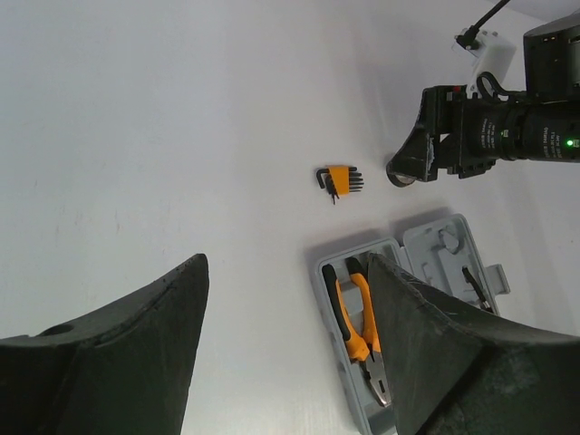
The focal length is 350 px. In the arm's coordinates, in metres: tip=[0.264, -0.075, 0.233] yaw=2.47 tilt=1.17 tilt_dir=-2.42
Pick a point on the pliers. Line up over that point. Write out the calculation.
Pliers: pixel (359, 348)
Where the gripper would land: (202, 291)
Offset right in the picture ≈ 0.163 m
Offset up in the picture ≈ -0.058 m
Picture right, in the arm's axes = (cos(yaw), sin(yaw)) = (cos(2.47), sin(2.47)) = (-0.783, 0.622)
Picture up, in the arm's axes = (-sin(yaw), cos(yaw)) = (-0.622, -0.783)
Move = offset right * picture right + offset up * picture up = 0.163 * (-0.783, 0.622) + (-0.058) * (-0.622, -0.783) = (-0.092, 0.147) m
Target = tip + move = (0.264, -0.075) + (-0.092, 0.147) = (0.172, 0.072) m
Distance to move = sqrt((-0.092)^2 + 0.147^2) = 0.173 m
Lined up already (within 0.02 m)? 0.173 >= 0.02, so no
